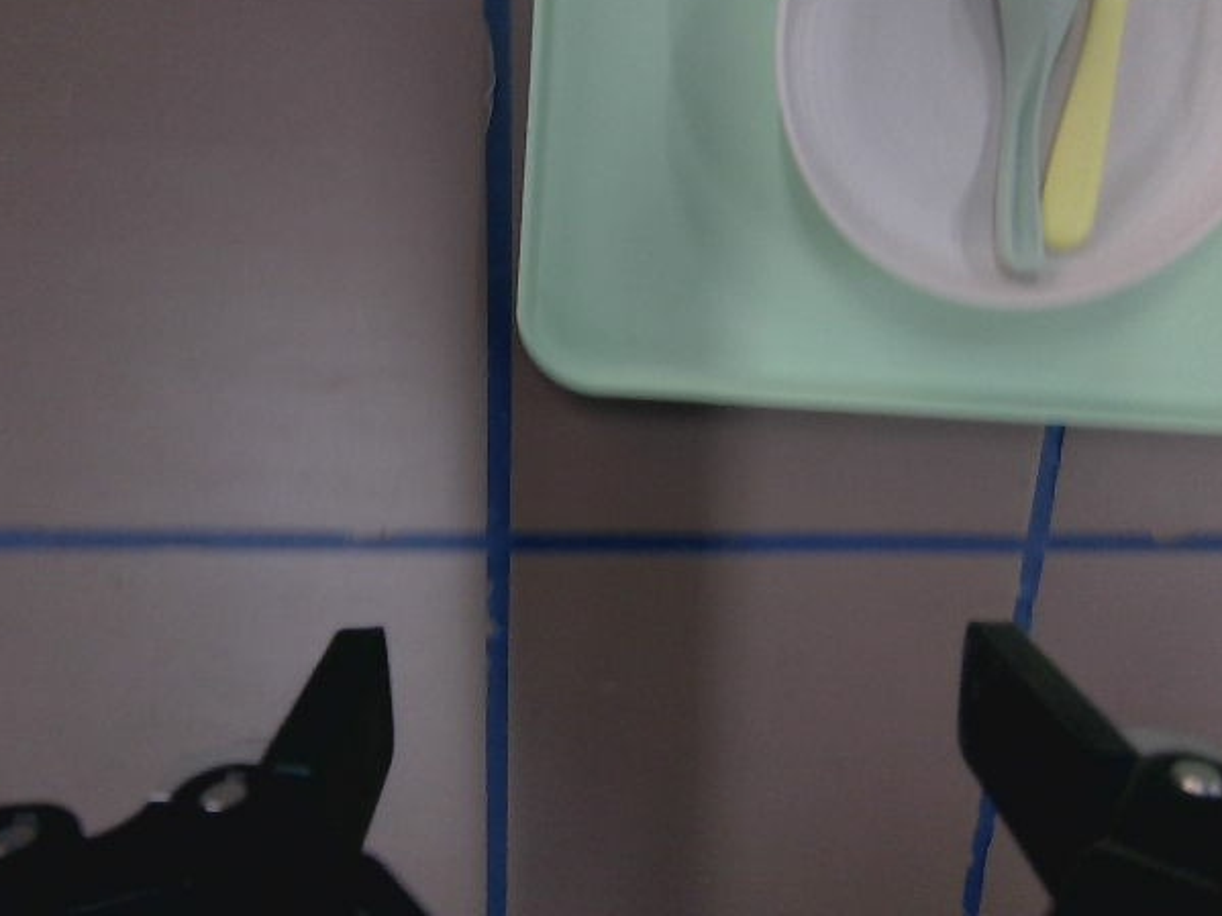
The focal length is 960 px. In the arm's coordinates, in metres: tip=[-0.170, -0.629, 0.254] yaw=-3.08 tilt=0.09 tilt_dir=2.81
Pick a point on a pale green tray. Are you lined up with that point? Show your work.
Pale green tray: pixel (684, 272)
Going straight down, the gripper lands at: (600, 387)
Offset right in the image: about 0.035 m
Offset up in the image: about 0.043 m
Image right, in the arm's axes = (cos(yaw), sin(yaw)) = (cos(-3.08), sin(-3.08)) = (-0.998, -0.062)
Image up, in the arm's axes = (-sin(yaw), cos(yaw)) = (0.062, -0.998)
Move = offset right * image right + offset up * image up = 0.035 * (-0.998, -0.062) + 0.043 * (0.062, -0.998) = (-0.032, -0.045) m
New position = tip + move = (-0.170, -0.629) + (-0.032, -0.045) = (-0.202, -0.674) m
Distance to move = sqrt((-0.032)^2 + (-0.045)^2) = 0.055 m
Lined up (within 0.02 m)? 0.055 >= 0.02, so no
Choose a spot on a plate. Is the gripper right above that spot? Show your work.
Plate: pixel (888, 39)
Going straight down, the gripper lands at: (600, 387)
Offset right in the image: about 0.109 m
Offset up in the image: about 0.128 m
Image right, in the arm's axes = (cos(yaw), sin(yaw)) = (cos(-3.08), sin(-3.08)) = (-0.998, -0.062)
Image up, in the arm's axes = (-sin(yaw), cos(yaw)) = (0.062, -0.998)
Move = offset right * image right + offset up * image up = 0.109 * (-0.998, -0.062) + 0.128 * (0.062, -0.998) = (-0.101, -0.135) m
New position = tip + move = (-0.170, -0.629) + (-0.101, -0.135) = (-0.271, -0.764) m
Distance to move = sqrt((-0.101)^2 + (-0.135)^2) = 0.169 m
Lined up (within 0.02 m)? 0.169 >= 0.02, so no
